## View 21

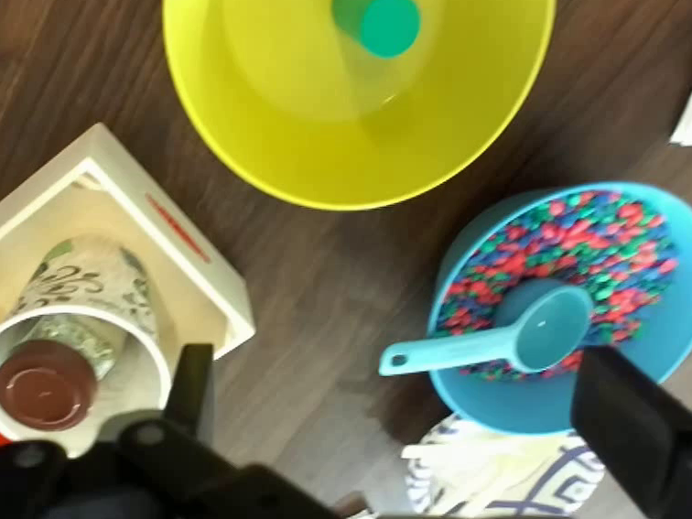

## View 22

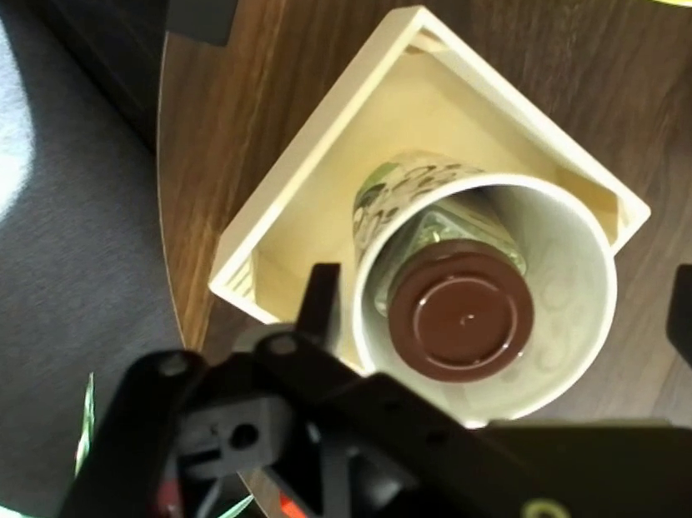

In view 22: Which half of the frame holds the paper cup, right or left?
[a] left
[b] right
[b] right
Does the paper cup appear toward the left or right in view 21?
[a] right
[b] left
[b] left
